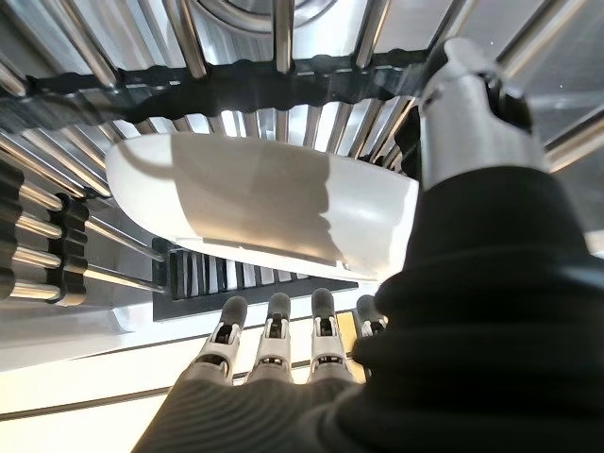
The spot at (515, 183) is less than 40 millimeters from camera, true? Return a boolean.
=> false
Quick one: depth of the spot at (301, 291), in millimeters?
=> 307 millimeters
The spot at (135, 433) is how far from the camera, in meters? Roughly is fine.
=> 0.39 meters
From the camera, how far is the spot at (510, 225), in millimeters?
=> 52 millimeters
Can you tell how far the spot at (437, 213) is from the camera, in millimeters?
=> 61 millimeters
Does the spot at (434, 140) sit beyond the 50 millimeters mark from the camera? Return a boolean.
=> true
